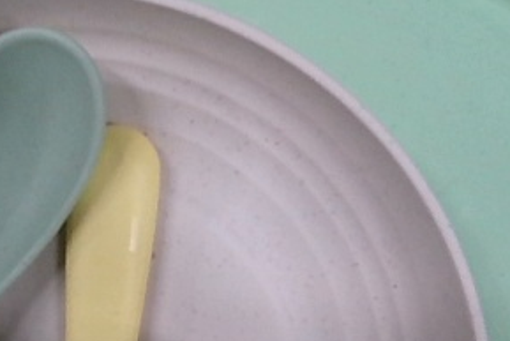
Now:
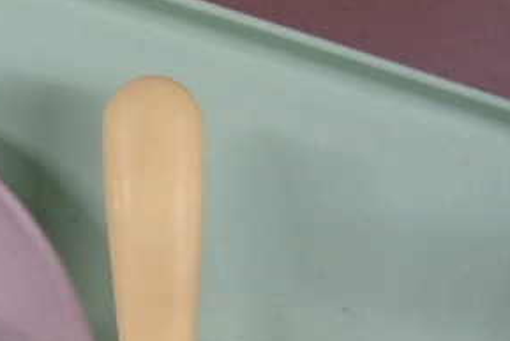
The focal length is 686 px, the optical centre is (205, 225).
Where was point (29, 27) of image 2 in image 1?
[424, 11]
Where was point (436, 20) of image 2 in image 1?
out of view
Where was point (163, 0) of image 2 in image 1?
out of view
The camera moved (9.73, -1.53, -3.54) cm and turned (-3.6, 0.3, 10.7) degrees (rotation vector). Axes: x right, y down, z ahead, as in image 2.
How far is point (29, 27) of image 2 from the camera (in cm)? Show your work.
In image 1: (424, 11)
Lens distortion: small
With the camera's turn undone = (424, 11) rotated by (3.6, -0.3, -10.7) degrees = (377, -75)
Disparity in x = 377 - 29 = 348 px
Pixels from centre = 377 - 205 = 172 px
Depth = (focal length × move right - pixels from centre × move ahead) / disparity = (686 × 9.73 - 172 × (-3.54)) / 348 = (6674.78 - (-608.88)) / 348 = 7283.66 / 348 = 20.9 cm
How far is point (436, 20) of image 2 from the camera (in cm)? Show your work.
In image 1: out of view, so can't triangulate
Depth by eye ≈ 21.7 cm
